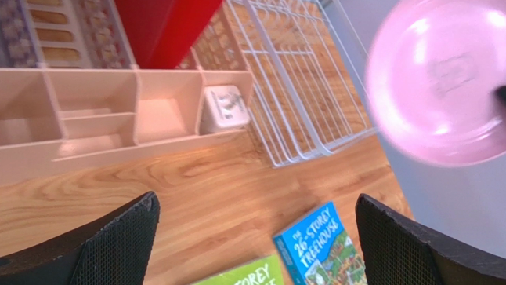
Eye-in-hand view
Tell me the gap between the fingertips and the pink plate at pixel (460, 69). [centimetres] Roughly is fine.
32cm

